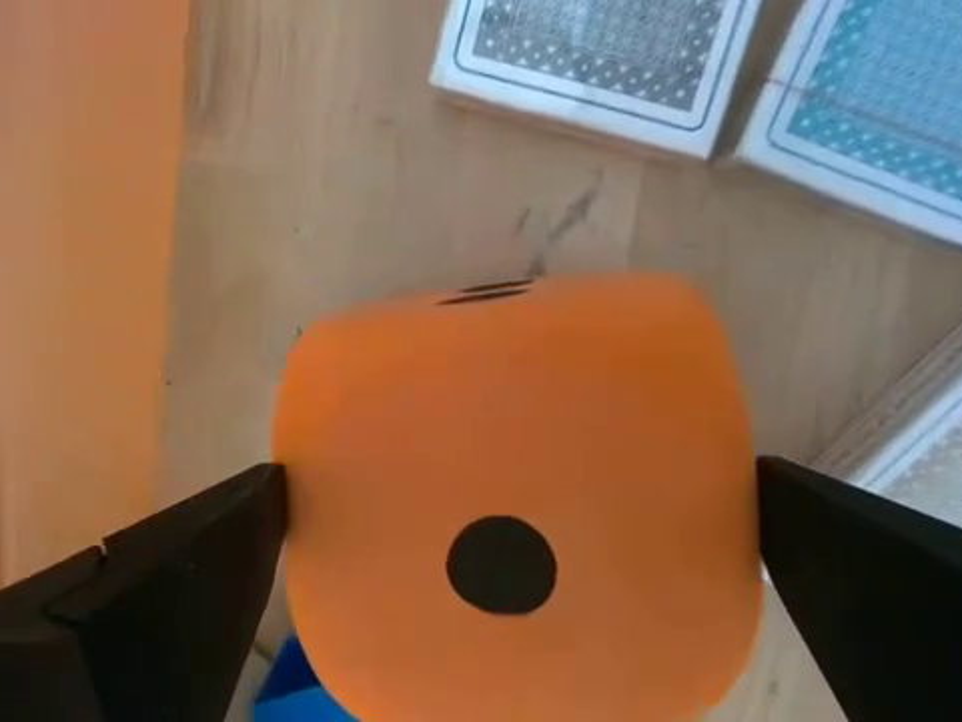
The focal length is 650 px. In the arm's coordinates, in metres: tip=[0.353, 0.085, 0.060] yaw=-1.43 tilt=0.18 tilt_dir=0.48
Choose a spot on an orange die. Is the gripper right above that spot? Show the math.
Orange die: pixel (506, 402)
Going straight down, the gripper lands at: (512, 480)
Gap right in the image ≈ -0.001 m
Gap up in the image ≈ 0.015 m
Image right, in the arm's axes = (cos(yaw), sin(yaw)) = (cos(-1.43), sin(-1.43)) = (0.140, -0.990)
Image up, in the arm's axes = (-sin(yaw), cos(yaw)) = (0.990, 0.140)
Move = gap right × image right + gap up × image up = -0.001 × (0.140, -0.990) + 0.015 × (0.990, 0.140) = (0.015, 0.003) m
New position = tip + move = (0.353, 0.085) + (0.015, 0.003) = (0.368, 0.088) m
Length of the move = √(0.015² + 0.003²) = 0.015 m
Lined up (within 0.02 m)? 0.015 < 0.02, so yes
